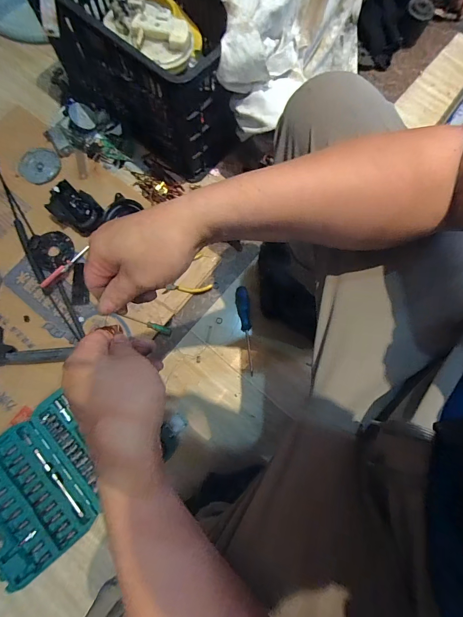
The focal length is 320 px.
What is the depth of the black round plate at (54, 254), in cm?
72.7
